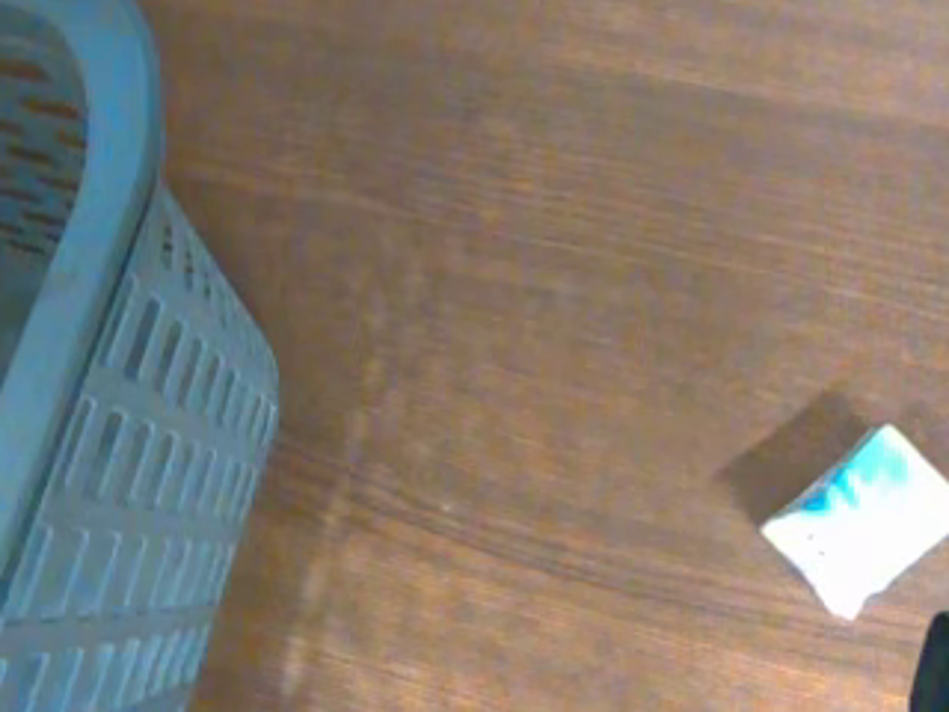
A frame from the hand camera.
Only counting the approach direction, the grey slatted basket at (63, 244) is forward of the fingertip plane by 142 millimeters.
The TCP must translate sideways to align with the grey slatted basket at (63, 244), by 90 millimeters left.
